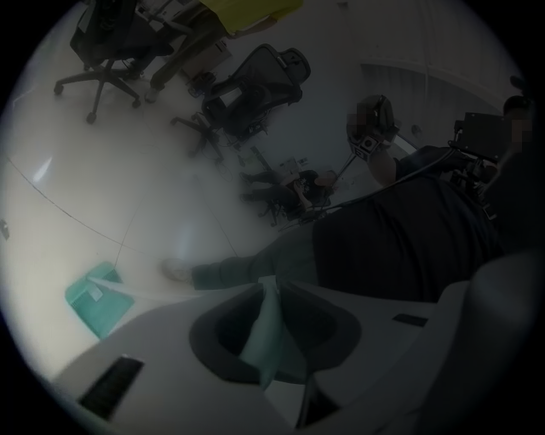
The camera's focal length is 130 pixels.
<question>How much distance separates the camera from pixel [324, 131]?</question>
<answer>Roughly 4.46 metres from the viewpoint.</answer>
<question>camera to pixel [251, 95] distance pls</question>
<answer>Looks like 1.15 metres.</answer>
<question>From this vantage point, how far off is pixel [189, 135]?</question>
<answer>It's roughly 1.75 metres from the lens.</answer>
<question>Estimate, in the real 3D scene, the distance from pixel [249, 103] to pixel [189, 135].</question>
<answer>approx 1.27 metres</answer>
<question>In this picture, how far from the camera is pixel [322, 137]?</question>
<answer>4.69 metres.</answer>
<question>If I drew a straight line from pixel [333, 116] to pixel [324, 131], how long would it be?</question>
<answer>Approximately 0.68 metres.</answer>
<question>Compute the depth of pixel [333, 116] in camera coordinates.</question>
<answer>Estimated at 3.90 metres.</answer>
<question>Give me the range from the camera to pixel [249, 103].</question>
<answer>The camera is 1.21 metres from pixel [249, 103].</answer>
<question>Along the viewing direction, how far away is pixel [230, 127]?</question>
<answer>Roughly 1.40 metres.</answer>
